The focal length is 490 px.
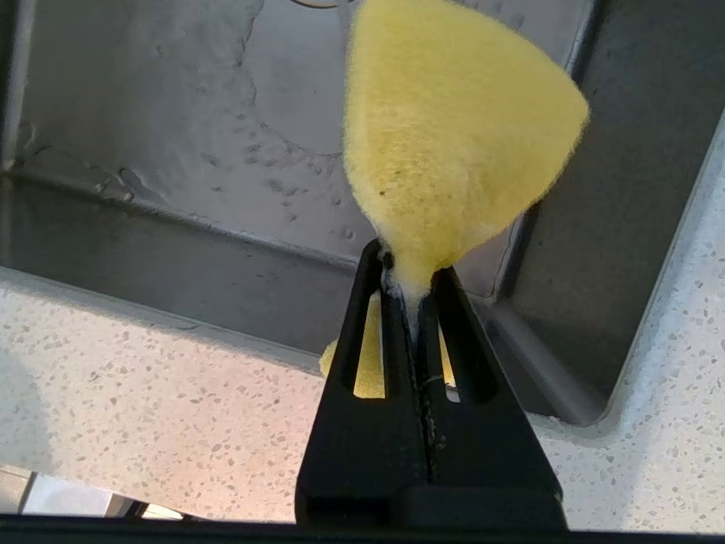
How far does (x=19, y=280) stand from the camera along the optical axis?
24.7cm

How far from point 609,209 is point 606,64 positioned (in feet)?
0.42

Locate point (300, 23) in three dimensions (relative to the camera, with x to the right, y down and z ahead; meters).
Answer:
(-0.053, -0.214, 0.417)

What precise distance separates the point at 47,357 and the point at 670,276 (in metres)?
0.33

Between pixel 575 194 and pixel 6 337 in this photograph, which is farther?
pixel 575 194

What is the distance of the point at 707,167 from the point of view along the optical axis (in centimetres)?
24.0

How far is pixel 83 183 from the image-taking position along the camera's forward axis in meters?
0.44

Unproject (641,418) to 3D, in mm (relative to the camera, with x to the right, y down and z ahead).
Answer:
(147, 77, 254)

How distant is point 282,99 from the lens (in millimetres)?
425

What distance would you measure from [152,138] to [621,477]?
17.17 inches

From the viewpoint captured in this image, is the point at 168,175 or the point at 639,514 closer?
the point at 639,514

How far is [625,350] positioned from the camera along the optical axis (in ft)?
0.86

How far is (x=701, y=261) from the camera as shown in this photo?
0.24m

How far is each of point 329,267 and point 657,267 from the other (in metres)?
0.26

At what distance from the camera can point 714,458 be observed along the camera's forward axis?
10.04 inches

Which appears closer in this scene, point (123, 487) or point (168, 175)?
point (123, 487)

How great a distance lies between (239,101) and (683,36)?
1.082ft

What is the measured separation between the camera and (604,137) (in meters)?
0.34

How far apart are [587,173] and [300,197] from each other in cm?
23.4

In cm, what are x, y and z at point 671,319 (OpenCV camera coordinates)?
(16.0, 2.5, 25.0)

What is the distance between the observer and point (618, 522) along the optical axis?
0.26 meters
